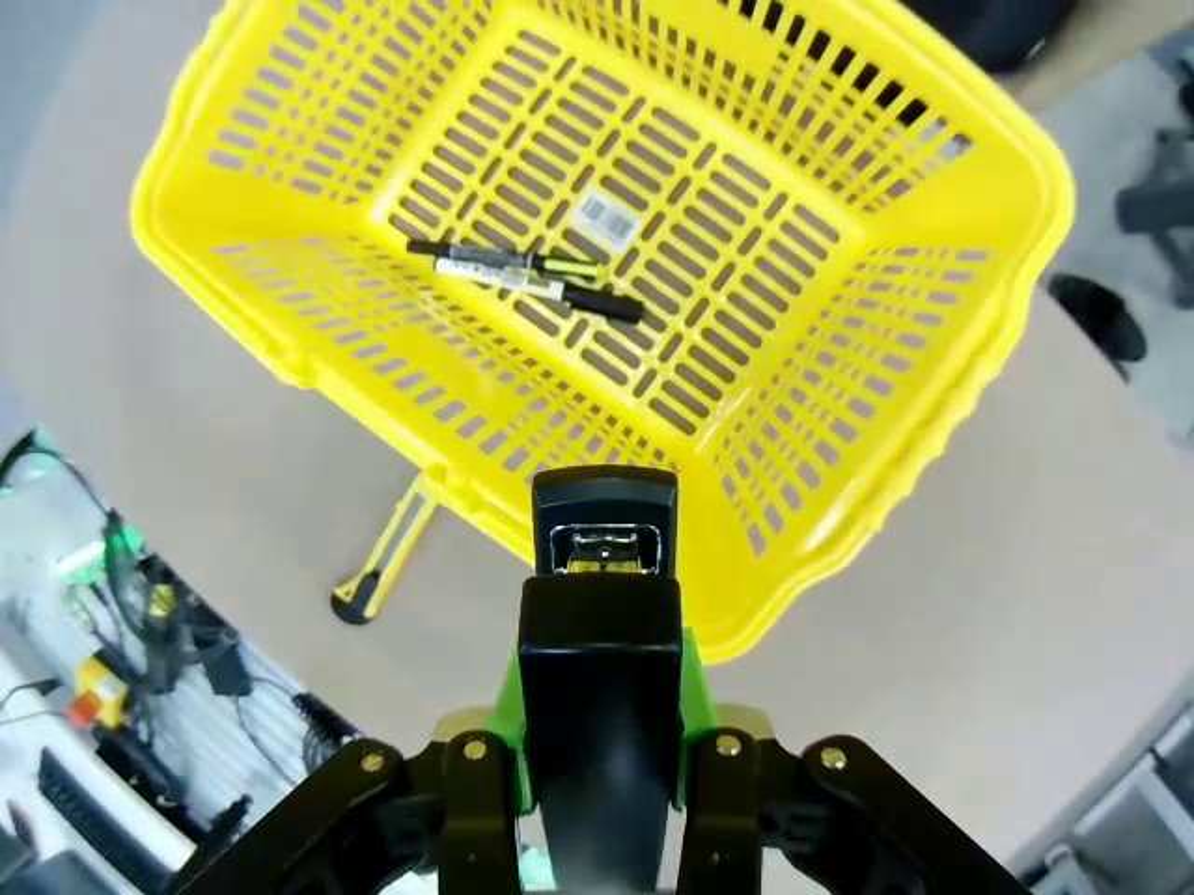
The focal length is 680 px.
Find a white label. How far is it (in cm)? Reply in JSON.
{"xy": [605, 219], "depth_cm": 40.1}
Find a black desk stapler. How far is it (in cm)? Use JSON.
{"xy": [601, 700], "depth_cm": 10.3}
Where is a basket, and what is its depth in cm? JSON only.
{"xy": [262, 140], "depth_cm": 29.1}
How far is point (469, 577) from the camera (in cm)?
47.4
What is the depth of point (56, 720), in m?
0.72
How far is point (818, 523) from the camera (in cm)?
24.6
